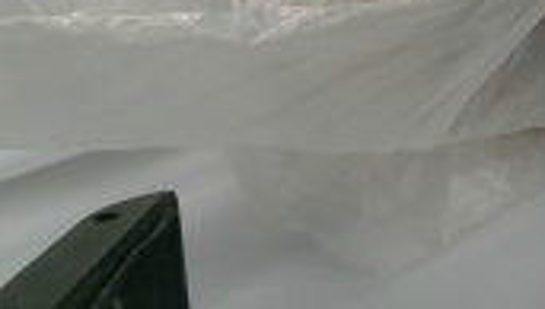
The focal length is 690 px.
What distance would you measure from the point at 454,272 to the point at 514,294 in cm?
2.1

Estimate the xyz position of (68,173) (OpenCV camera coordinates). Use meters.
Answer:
(-0.075, 0.008, 0.280)

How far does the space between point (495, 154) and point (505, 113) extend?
0.041 metres

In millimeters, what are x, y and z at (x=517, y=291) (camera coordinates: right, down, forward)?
(78, 44, 209)

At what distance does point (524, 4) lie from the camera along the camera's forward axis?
0.152 m

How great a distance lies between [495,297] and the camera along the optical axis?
20.8cm

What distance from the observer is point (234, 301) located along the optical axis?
0.215m

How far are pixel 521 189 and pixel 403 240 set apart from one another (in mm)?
56

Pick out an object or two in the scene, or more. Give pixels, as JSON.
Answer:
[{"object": "bag", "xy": [247, 4]}]

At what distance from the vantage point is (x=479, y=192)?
0.808ft

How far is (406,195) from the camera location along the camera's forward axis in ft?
0.758

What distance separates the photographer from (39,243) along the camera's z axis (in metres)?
0.244

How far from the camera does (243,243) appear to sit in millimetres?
238

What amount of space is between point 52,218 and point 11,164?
0.139 ft

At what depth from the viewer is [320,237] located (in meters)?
0.231
